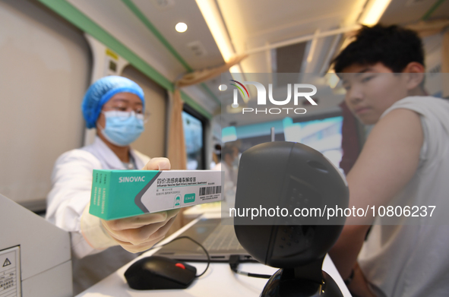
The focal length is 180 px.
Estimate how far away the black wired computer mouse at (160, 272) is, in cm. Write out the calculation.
Edge pixels: (124, 273), (196, 273)
Actual span ~ 16.2 cm
Span in pixels = 196 - 124 = 72 px
Depth = focal length * actual span / span in pixels = 180 * 16.2 / 72 = 40.5 cm
